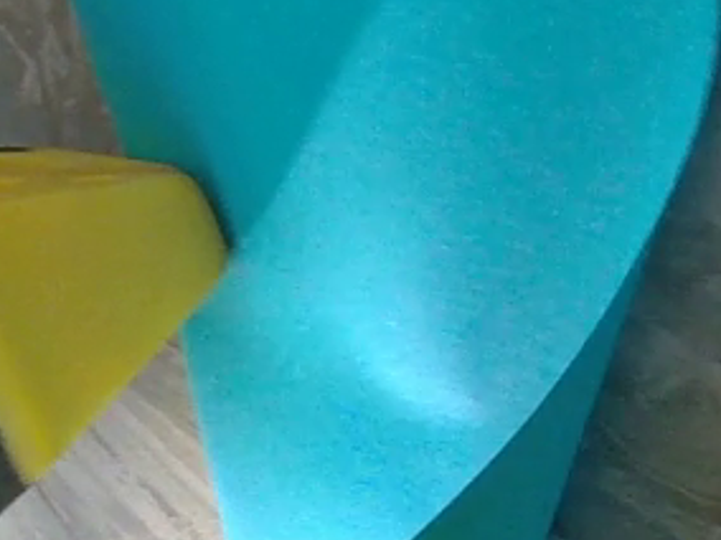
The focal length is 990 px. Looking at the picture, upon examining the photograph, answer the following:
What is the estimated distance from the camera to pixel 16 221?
114mm

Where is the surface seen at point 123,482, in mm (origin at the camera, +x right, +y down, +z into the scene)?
(-47, 42, 196)

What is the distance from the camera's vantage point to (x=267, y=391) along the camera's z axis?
0.13 meters

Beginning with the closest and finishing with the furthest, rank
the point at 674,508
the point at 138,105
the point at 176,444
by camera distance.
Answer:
the point at 674,508
the point at 138,105
the point at 176,444

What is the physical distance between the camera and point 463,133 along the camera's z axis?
0.10m

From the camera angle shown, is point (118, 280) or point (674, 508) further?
point (118, 280)

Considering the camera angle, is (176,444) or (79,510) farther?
(79,510)

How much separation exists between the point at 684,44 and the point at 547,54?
0.042 feet

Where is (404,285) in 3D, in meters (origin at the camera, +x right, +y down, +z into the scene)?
(0.005, 0.002, 0.108)

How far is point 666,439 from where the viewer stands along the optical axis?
91 millimetres

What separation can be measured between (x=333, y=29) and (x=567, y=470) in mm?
51

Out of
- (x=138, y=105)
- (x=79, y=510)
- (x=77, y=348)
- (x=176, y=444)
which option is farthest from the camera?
(x=79, y=510)

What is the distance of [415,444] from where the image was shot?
0.11m

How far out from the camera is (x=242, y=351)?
0.14 meters

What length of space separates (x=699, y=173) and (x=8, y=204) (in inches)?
2.99

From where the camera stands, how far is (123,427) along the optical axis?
186 millimetres

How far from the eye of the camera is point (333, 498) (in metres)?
0.13

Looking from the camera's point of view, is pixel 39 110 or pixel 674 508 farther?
pixel 39 110

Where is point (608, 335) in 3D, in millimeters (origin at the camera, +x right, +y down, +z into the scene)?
(23, 6, 91)

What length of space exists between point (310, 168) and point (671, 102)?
0.05m

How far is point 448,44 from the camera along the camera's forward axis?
0.306ft

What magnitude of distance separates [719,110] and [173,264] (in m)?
0.07

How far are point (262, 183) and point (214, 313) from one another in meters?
0.03
